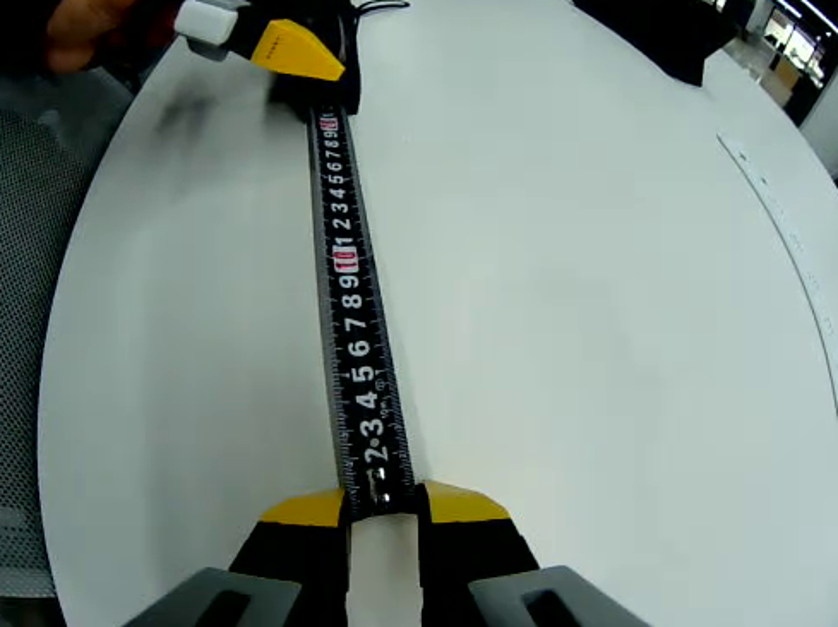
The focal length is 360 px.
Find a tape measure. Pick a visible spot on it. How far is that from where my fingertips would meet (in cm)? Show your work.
Where the fingertips would meet: at (384, 482), depth: about 12.5 cm
Tape measure: at (365, 408), depth: about 12.4 cm
Ahead = object depth - fingertip depth = 12.4 - 12.5 = -0.1 cm
Right of the fingertips: about -0.7 cm
Down from the fingertips: about -2.9 cm
Distance = sqrt(ahead^2 + right^2 + down^2) = sqrt((-0.1)^2 + (-0.7)^2 + (-2.9)^2) = 3.0 cm
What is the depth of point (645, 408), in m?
0.13
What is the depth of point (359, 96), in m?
0.20
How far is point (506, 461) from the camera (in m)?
0.13
